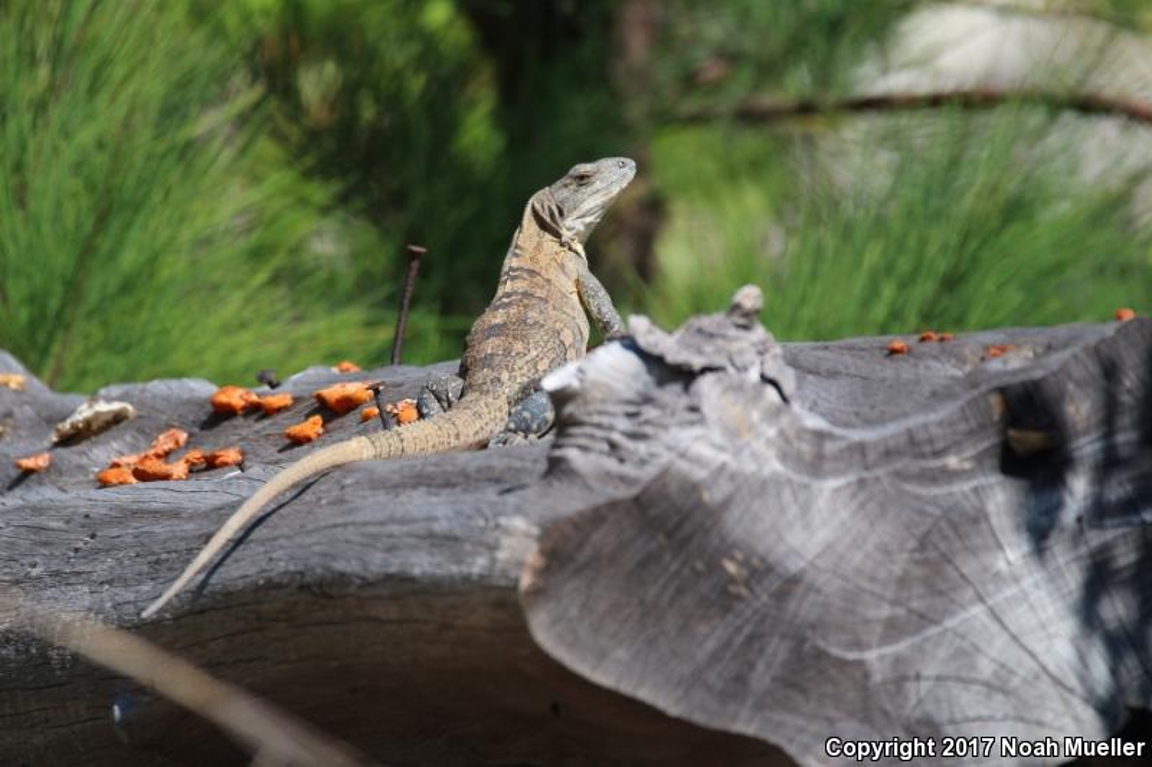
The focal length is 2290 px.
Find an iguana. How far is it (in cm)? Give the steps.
Position in the image: (491, 347)
Edges: (141, 615), (634, 174)
Apparent size = √((634 − 141)² + (615 − 174)²) = 661 px
Physical size ≈ 53.6 cm
Depth = focal length × physical size / apparent size = 2290 × 53.6 / 661 = 185.7 cm
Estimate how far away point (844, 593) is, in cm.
139.4
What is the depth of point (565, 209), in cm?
208.6
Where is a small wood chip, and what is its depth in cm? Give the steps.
Position in the image: (91, 420)
Edges: (52, 435), (131, 406)
Apparent size = √((131 − 52)² + (435 − 406)²) = 84 px
Physical size ≈ 7.1 cm
Depth = focal length × physical size / apparent size = 2290 × 7.1 / 84 = 193.6 cm
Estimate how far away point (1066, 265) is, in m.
2.311
